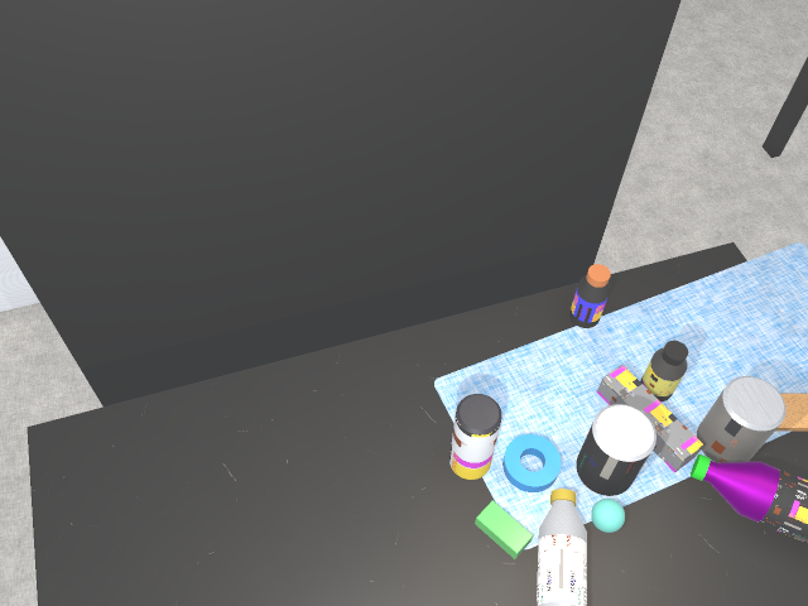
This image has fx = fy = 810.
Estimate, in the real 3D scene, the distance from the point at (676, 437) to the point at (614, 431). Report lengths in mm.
125 mm.
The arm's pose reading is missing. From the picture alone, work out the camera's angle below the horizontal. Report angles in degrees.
54°.
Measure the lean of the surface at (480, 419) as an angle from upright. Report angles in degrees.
90°.
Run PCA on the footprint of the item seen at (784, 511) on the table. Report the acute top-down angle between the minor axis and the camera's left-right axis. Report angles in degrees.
65°.
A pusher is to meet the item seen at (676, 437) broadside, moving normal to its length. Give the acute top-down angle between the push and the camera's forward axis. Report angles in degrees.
54°.
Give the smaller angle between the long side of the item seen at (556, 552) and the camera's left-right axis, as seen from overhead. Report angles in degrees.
83°.
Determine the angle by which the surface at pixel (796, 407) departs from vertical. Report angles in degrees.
90°.
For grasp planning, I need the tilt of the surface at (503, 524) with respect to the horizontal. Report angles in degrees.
0°.
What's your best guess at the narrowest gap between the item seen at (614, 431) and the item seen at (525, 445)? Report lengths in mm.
22 mm.
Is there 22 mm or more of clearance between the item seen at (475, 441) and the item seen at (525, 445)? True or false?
False.
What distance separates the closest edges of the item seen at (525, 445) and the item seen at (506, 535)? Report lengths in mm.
41 mm.
